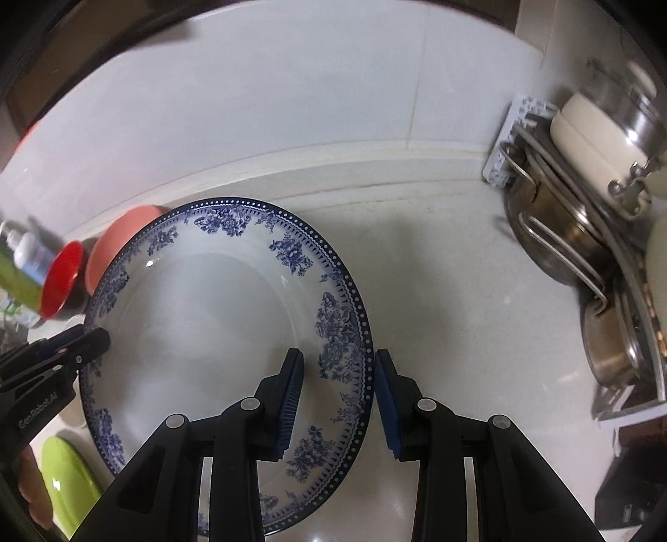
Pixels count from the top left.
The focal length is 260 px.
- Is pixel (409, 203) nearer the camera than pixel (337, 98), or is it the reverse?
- Of pixel (409, 203) and pixel (337, 98), the camera is closer to pixel (337, 98).
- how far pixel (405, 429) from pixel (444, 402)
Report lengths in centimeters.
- A straight line from pixel (405, 429) to pixel (444, 402) would be 13.1 centimeters long.
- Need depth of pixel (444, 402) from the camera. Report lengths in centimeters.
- The camera depth at pixel (444, 402) is 17.2 centimeters.
